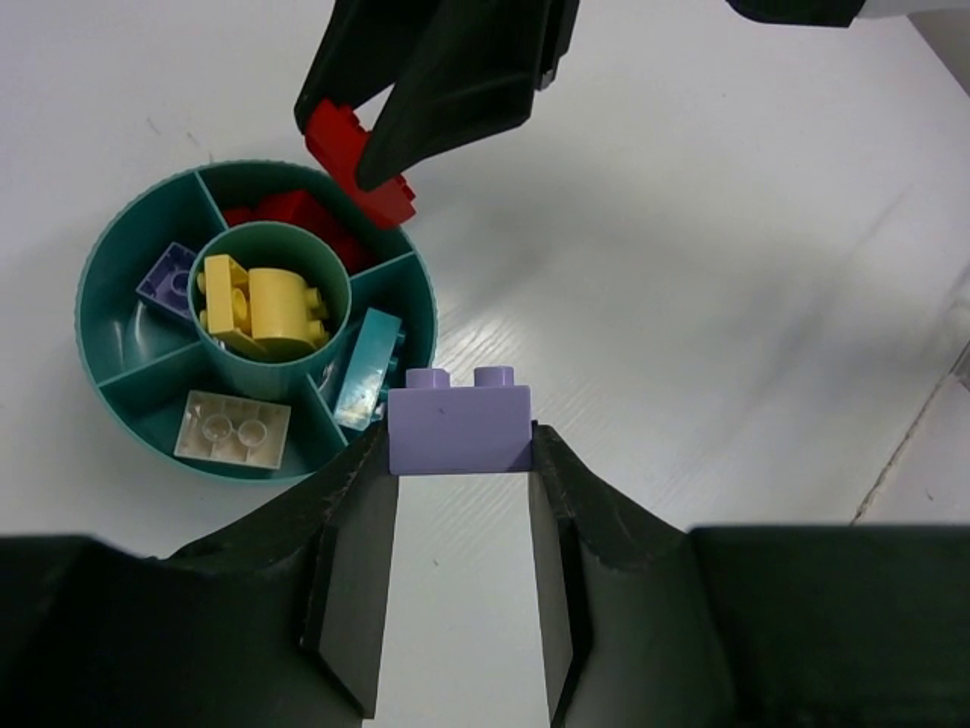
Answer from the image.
width of the teal bar more than 3 centimeters? Return a boolean.
Answer: false
Hey, how would you shift the teal bar at 369,366 so it ends up where the lilac brick at 459,429 is? Use the camera's left/right, up/down and forward/back. Measure in centimetres.
Answer: 5.5 to the right, 1.4 down, 16.9 back
Is the lilac brick at 459,429 slimmer than 0.77 centimeters? Return a boolean.
Answer: false
